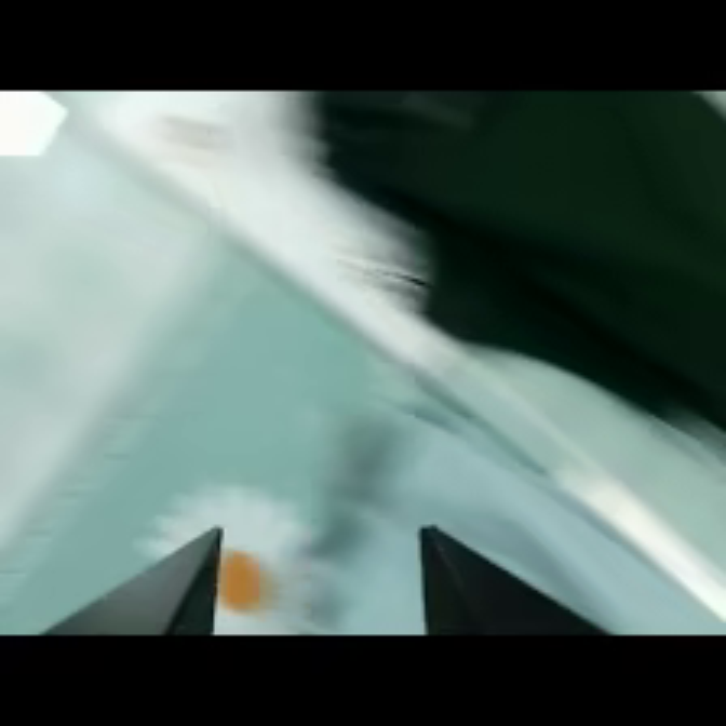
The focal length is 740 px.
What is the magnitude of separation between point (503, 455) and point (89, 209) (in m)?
0.340

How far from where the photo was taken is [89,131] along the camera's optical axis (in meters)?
0.546

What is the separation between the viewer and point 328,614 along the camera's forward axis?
0.479 m

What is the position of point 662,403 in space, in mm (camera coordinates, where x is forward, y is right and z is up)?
(471, 220, 0)

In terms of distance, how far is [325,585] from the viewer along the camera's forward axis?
1.581 ft

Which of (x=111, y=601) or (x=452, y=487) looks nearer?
(x=111, y=601)

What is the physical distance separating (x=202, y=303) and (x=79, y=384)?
0.342ft

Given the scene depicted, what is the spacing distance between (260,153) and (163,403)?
0.185 m

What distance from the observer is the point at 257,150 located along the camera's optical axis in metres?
0.513

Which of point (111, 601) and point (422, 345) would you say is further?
point (422, 345)

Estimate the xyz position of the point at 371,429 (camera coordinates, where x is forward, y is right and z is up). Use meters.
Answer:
(0.495, 0.037, -0.017)

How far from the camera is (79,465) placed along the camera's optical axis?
517 millimetres

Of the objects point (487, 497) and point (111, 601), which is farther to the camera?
point (487, 497)

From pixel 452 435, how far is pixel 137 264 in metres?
0.252

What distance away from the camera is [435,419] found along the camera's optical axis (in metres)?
0.490

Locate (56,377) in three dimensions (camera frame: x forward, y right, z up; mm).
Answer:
(527, -183, 18)

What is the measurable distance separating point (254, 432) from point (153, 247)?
15.3 centimetres

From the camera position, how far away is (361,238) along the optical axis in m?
0.495

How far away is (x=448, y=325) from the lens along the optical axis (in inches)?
18.85

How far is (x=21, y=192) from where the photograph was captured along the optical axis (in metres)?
0.545

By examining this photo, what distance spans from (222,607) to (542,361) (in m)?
0.265
